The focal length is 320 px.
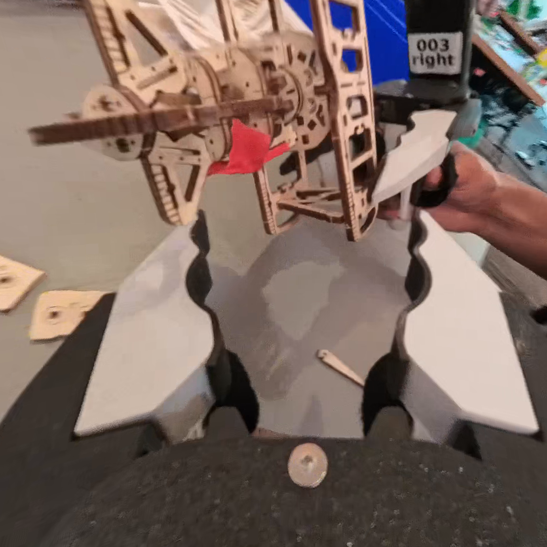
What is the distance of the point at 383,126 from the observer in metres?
0.229

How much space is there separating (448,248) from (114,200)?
20.9cm

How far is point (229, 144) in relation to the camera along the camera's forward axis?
10.5 centimetres

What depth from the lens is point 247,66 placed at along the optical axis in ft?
0.332

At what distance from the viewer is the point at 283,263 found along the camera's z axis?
25.7 cm

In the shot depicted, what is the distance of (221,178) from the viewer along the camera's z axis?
0.271 m

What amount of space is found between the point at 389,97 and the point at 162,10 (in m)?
0.289

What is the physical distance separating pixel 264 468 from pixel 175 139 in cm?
8.1

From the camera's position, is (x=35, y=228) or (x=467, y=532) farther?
(x=35, y=228)

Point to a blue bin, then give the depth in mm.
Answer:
(377, 19), 376 mm

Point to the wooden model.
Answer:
[245, 110]

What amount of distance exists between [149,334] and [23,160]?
197mm

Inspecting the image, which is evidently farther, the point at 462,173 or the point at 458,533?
the point at 462,173

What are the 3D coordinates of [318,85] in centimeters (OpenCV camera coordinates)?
(1.8, -7.5, 11.8)

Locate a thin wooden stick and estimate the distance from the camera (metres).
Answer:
[340, 367], 0.229 metres

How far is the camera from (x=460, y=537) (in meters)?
0.044

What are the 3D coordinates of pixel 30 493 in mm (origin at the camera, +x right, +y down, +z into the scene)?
(-37, 33, 59)

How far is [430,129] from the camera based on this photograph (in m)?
0.169

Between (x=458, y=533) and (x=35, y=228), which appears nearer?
(x=458, y=533)

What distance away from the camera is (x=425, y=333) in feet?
0.244
